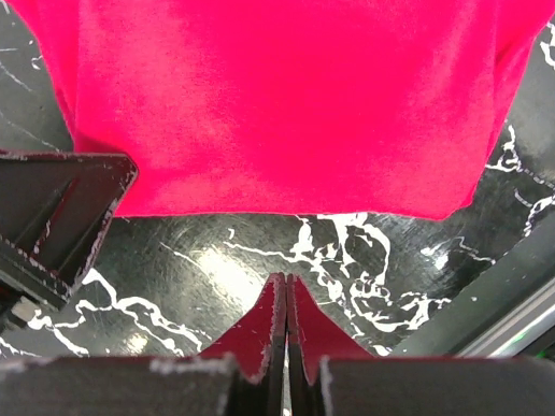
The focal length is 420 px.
Prompt: Estimate the camera's range to the spot at [103, 227]. Report lengths in centimetres.
Response: about 19.5 cm

Prompt: the spot at [247, 199] vs the spot at [85, 272], which is further away
Response: the spot at [247, 199]

Prompt: Along the viewing direction, how far away is the spot at [156, 361] in centimetres?
Response: about 3.4 cm

Prompt: What's the depth of the spot at [200, 276] in this frame in centimetres?
Response: about 25.8 cm

Prompt: How far is the spot at [503, 317] from me, looking through this camera in centimetres?
Response: about 26.0 cm

Prompt: Can you estimate how far the spot at [503, 317] is from the spot at [103, 227] in centimetres?
Response: about 24.2 cm

Prompt: Give me the range from the camera to the spot at [247, 295]. Report lengths in centimetres.
Response: about 25.7 cm

